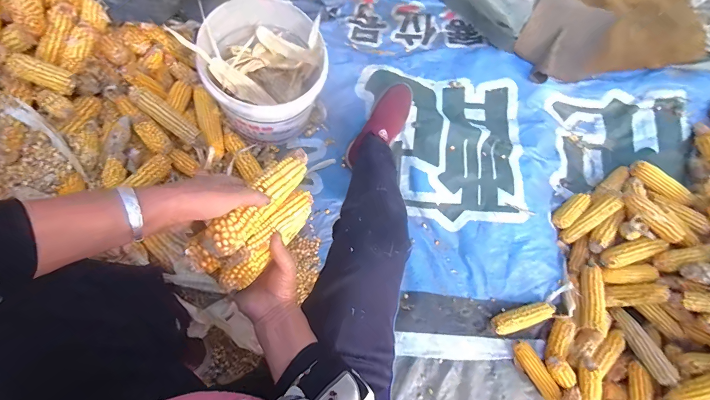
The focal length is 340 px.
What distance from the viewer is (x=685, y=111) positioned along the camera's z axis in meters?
1.000

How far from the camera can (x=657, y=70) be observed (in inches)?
40.09

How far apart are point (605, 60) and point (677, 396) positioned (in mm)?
900

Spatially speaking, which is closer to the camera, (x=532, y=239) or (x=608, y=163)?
(x=532, y=239)

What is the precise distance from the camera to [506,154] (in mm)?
946

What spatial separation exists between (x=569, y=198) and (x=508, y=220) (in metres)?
0.218

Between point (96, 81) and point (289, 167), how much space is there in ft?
2.061

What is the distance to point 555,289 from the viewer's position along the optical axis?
92.2cm

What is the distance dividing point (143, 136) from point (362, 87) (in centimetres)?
55.3

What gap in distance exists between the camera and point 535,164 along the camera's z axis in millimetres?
962

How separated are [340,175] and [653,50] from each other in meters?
1.007

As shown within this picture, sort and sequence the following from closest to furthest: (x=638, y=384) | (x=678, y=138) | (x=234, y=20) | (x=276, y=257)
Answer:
(x=276, y=257)
(x=234, y=20)
(x=638, y=384)
(x=678, y=138)

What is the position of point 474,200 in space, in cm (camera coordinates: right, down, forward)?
(32.7, 0.2, 93.5)

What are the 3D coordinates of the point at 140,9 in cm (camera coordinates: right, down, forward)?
(-51.4, -45.5, 81.4)

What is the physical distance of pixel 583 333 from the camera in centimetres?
87.6

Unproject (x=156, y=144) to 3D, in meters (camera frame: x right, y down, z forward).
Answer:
(-0.464, -0.129, 0.796)

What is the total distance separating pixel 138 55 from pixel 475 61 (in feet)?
2.983

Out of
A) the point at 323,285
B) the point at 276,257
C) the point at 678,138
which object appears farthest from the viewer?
the point at 678,138

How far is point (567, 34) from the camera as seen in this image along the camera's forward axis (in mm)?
1023

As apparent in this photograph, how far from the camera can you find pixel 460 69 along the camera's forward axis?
100.5cm

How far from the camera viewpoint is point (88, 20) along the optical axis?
75.9 centimetres

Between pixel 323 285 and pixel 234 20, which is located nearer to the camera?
pixel 323 285

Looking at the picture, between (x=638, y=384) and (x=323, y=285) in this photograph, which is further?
(x=638, y=384)
